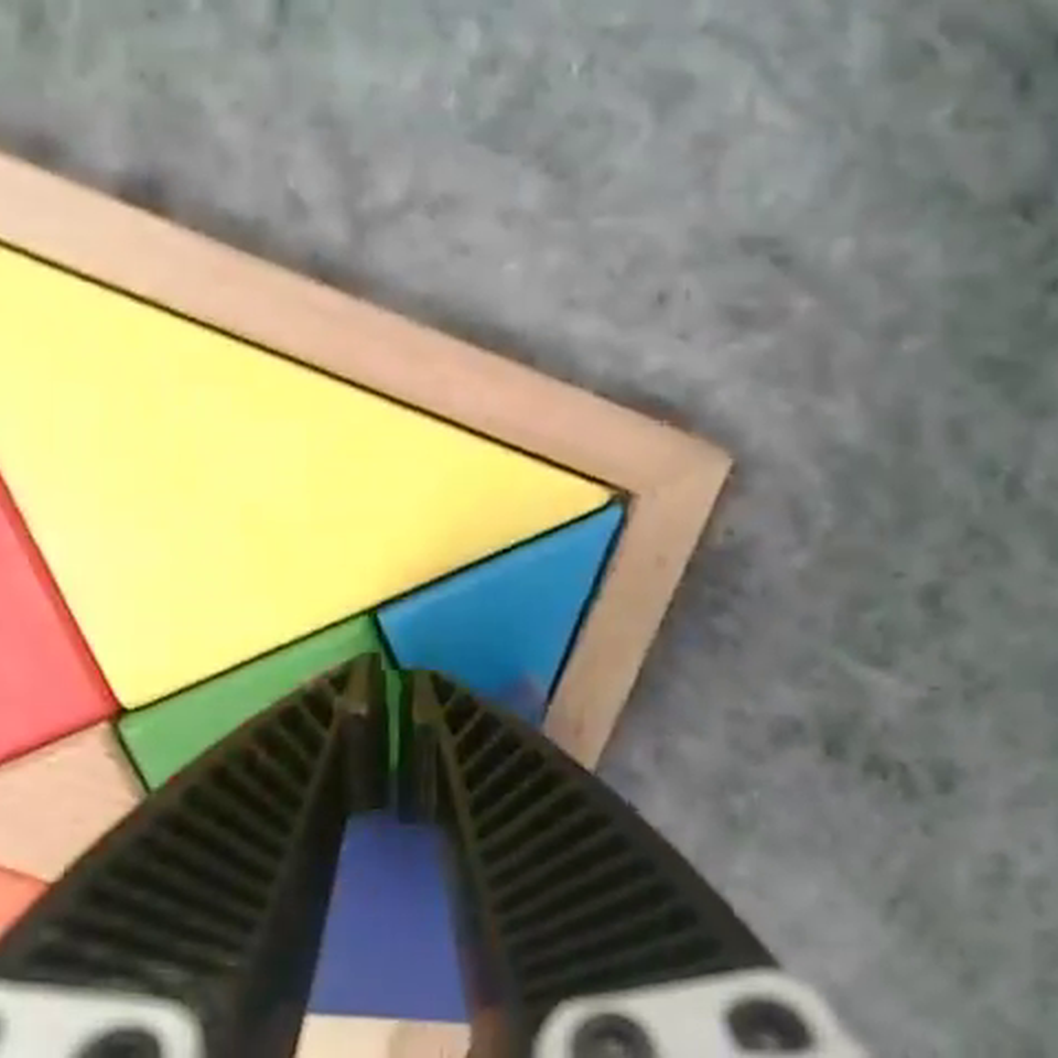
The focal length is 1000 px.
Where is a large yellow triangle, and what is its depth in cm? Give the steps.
Pixel: (219, 497)
Endpoints: (108, 676), (241, 342)
Apparent span = √((241 - 108)² + (676 - 342)²) = 360 px
True span ≈ 4.8 cm
Depth = focal length × true span / apparent span = 1000 × 4.8 / 360 = 13.3 cm
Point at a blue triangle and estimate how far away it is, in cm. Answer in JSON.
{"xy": [492, 627], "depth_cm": 13.7}
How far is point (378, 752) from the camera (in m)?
0.119
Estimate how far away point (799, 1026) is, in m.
0.075
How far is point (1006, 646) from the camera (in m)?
0.146
